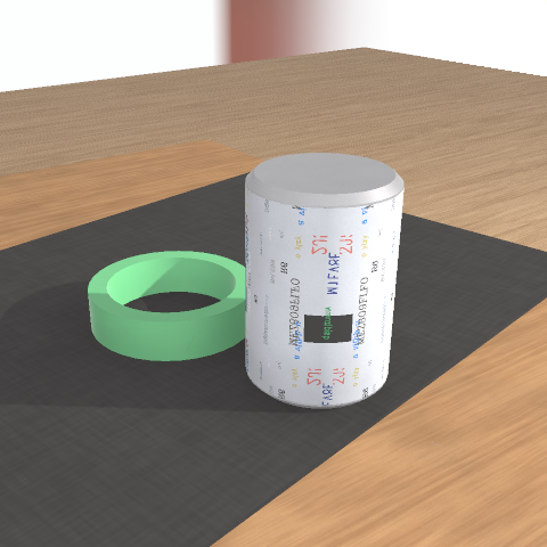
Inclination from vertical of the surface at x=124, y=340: 0 deg
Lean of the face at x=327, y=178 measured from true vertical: 90 deg
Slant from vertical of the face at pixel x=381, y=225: 0 deg
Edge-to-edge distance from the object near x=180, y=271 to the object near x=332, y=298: 0.015 m
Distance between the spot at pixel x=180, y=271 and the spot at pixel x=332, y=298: 0.165 m
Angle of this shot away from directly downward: 66 deg
